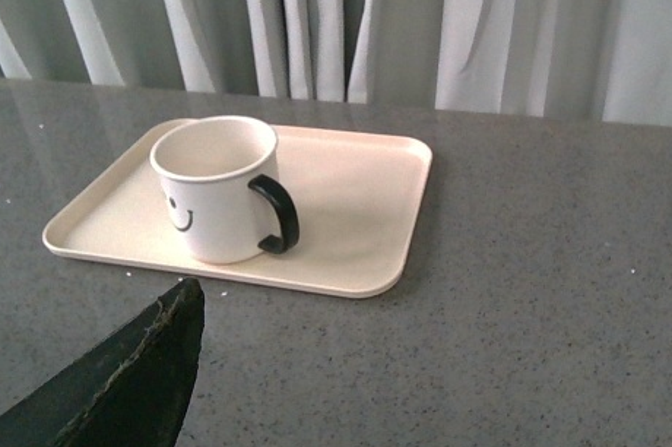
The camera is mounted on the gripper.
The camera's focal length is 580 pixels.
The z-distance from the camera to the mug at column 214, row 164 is 49.4 centimeters.
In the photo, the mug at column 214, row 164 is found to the left of the gripper.
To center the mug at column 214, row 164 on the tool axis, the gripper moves 16.6 centimeters to the left and 17.5 centimeters down.
